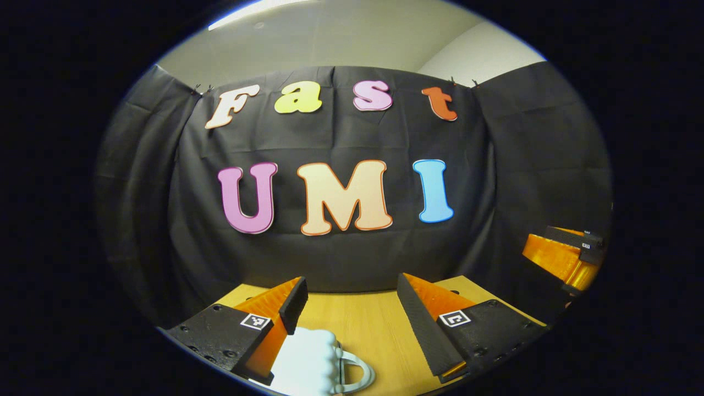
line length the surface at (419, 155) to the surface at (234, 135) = 84.2 cm
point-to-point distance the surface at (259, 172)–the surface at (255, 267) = 46.8 cm
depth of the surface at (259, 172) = 62.1 cm
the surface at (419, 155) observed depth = 68.7 cm
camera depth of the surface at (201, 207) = 62.3 cm
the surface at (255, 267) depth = 65.3 cm
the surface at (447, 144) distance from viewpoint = 70.2 cm
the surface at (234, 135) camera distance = 63.2 cm
